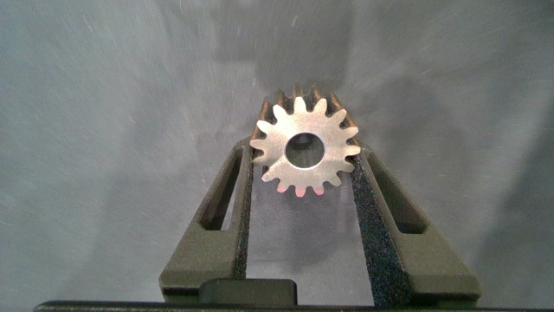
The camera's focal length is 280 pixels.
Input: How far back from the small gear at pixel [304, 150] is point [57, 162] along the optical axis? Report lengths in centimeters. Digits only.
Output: 2.4
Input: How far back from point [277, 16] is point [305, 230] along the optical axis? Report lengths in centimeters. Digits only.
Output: 4.9
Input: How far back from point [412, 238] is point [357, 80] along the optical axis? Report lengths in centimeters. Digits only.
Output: 5.5
